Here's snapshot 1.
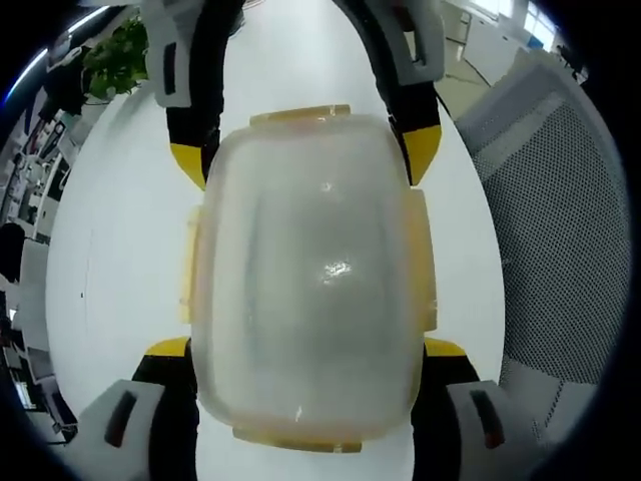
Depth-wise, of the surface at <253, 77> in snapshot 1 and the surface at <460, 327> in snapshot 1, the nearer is the surface at <460, 327> in snapshot 1.
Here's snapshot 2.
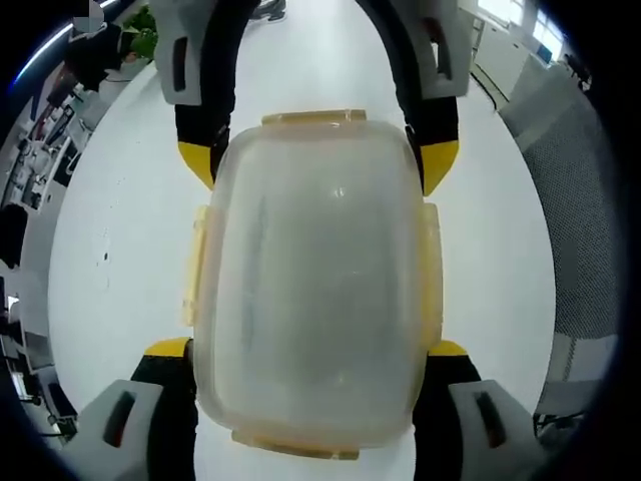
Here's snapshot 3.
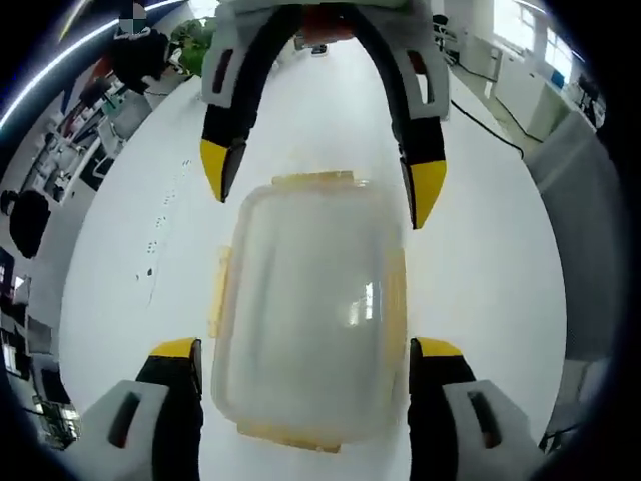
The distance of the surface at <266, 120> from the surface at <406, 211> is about 29.0 centimetres.
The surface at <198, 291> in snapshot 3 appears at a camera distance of 21.3 centimetres.
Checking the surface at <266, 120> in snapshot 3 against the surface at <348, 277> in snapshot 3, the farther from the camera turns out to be the surface at <266, 120> in snapshot 3.
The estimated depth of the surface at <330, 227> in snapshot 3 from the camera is 21.6 centimetres.
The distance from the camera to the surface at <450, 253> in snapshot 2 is 14.6 centimetres.
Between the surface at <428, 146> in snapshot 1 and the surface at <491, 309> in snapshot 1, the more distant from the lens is the surface at <491, 309> in snapshot 1.
